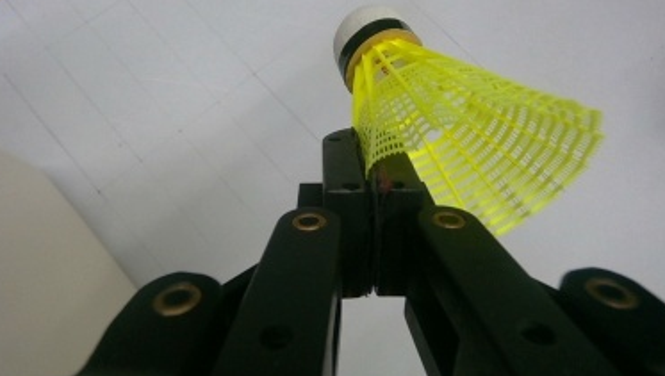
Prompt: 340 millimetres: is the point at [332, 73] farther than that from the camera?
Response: no

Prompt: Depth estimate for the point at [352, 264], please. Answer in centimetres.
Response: 8.8 centimetres

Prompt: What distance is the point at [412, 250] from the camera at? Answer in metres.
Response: 0.082 metres

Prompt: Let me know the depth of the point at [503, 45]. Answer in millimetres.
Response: 270 millimetres

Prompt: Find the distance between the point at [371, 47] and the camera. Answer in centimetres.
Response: 10.2 centimetres

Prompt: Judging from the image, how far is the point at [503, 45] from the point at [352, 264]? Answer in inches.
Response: 9.7 inches

